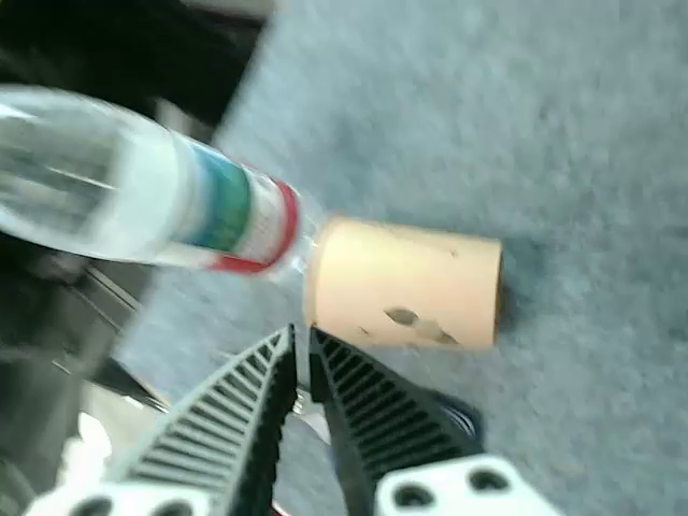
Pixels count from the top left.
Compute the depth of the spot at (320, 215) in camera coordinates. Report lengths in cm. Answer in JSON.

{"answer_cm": 29.6}

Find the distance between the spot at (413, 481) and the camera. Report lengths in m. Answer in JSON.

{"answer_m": 0.075}

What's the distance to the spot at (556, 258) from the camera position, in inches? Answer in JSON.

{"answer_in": 9.5}

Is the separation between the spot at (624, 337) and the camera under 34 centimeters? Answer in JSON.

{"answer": true}

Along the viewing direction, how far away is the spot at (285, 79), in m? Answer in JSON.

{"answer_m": 0.326}

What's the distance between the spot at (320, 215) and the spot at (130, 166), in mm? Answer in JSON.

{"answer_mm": 126}

